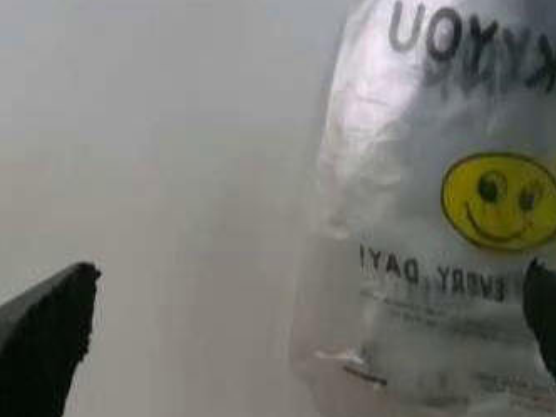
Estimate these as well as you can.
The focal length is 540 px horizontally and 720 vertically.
- Guess how far pixel column 317, row 136 is from the lens.
- 19.0 inches
- Between pixel column 101, row 113 and pixel column 173, row 15, how far is it?
- 3.5 inches
- Quick check: how far is pixel column 305, row 216 from pixel column 374, row 282?
- 3.2 inches
- distance from camera to pixel column 101, row 113?
- 18.8 inches
